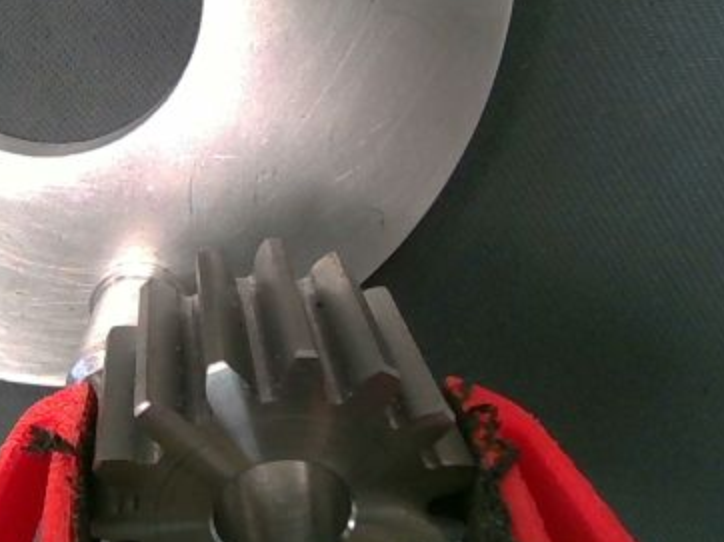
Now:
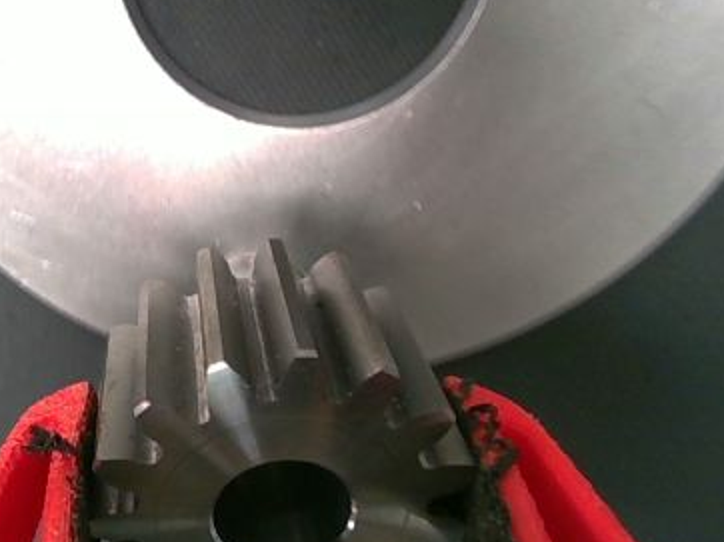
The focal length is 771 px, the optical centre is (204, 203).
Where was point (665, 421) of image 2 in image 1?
hidden
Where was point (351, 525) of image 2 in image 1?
on the gripper
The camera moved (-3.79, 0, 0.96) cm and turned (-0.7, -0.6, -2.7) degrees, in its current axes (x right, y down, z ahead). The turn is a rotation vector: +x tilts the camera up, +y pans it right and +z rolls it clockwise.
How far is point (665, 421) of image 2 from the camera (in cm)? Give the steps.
Match in image 1: hidden, so can't triangulate
Depth ≈ 14.0 cm
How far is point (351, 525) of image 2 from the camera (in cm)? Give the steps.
Match in image 1: it moves with the camera, so can't triangulate
Depth ≈ 8.4 cm
